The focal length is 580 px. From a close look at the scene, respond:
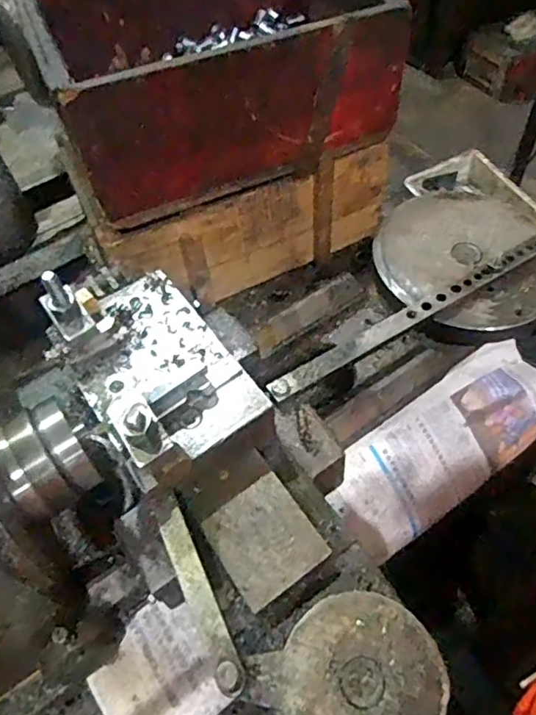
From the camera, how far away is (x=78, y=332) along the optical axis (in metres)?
0.454

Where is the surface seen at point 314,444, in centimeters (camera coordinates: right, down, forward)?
(3.9, 7.1, 48.4)

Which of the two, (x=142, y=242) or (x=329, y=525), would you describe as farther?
(x=142, y=242)

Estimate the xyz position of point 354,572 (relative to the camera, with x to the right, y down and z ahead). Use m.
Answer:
(0.063, 0.154, 0.429)

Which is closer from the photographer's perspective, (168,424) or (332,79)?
(168,424)

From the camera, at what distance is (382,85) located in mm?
605

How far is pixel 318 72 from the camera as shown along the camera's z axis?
55.4 centimetres

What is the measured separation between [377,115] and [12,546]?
0.546 m

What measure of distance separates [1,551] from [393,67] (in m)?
0.564

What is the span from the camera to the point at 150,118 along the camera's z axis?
1.726ft

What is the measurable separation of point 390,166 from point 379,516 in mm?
549

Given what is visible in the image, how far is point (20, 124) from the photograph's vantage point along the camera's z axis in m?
1.054

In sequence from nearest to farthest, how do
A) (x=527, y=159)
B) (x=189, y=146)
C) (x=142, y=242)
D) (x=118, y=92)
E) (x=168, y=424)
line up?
(x=168, y=424)
(x=118, y=92)
(x=189, y=146)
(x=142, y=242)
(x=527, y=159)

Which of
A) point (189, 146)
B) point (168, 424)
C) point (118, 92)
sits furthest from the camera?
point (189, 146)

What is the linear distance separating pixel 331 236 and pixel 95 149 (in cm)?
35.7

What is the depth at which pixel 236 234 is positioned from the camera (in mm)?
679

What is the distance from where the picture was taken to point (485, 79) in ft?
7.516

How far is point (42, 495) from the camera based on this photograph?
0.382 m

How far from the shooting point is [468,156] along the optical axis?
32.34 inches

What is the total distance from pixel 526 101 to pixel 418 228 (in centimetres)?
205.9

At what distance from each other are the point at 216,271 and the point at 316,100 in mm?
233

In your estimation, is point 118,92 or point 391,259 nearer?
point 118,92

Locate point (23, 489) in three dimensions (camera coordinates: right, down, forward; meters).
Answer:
(-0.154, 0.082, 0.378)
